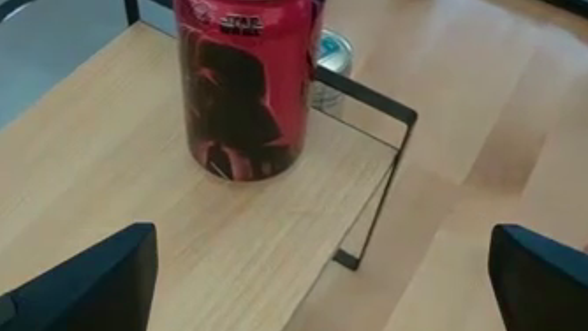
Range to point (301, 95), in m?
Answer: Looks like 0.268 m.
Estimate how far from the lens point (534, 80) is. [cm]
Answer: Close to 60.1 cm.
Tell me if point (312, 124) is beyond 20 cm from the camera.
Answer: Yep
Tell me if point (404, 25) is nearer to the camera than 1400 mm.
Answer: Yep
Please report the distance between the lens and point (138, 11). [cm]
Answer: 36.9 cm from the camera.
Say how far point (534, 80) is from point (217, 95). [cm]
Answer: My estimate is 45.1 cm.
